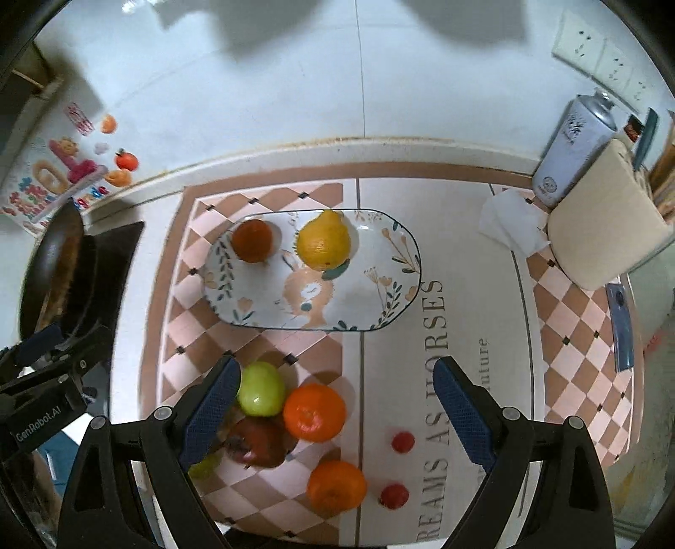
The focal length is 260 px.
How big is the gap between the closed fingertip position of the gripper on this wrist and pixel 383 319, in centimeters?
16.0

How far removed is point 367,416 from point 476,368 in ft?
0.468

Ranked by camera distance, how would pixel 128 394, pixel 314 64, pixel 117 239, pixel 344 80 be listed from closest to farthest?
pixel 314 64
pixel 344 80
pixel 128 394
pixel 117 239

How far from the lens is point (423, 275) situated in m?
0.321

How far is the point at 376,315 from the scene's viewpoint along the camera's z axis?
0.292 metres

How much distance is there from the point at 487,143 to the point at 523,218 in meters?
0.140

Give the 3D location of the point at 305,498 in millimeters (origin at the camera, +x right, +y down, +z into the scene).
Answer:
(-36, 255, 237)

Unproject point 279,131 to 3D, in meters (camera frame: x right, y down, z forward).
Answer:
(-0.088, -0.242, 0.348)

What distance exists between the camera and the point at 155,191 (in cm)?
42.5

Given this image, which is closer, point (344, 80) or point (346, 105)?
point (344, 80)

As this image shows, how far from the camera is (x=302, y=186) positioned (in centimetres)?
39.4

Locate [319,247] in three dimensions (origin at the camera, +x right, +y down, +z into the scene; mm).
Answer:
(-17, -42, 279)

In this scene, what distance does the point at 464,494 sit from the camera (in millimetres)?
214

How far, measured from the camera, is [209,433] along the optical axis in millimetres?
75

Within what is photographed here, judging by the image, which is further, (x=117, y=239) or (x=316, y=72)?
(x=117, y=239)

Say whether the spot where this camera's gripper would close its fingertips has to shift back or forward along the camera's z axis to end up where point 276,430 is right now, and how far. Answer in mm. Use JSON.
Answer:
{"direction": "forward", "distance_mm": 110}

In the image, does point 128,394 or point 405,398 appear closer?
point 405,398

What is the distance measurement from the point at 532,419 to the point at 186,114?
65.5 cm

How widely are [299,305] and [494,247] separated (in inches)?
11.19

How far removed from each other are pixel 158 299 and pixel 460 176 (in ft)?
1.759

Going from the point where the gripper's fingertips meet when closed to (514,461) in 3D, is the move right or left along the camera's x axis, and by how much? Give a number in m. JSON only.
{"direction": "right", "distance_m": 0.047}

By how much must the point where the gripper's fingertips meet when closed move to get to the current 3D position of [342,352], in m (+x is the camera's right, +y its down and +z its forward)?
(0.007, 0.040, 0.169)

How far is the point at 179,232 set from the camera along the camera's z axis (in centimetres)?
39.4

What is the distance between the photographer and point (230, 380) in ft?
0.325

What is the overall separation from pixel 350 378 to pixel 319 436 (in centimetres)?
8.0

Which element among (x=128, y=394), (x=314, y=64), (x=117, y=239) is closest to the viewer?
(x=314, y=64)

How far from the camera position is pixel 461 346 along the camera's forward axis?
0.932 feet
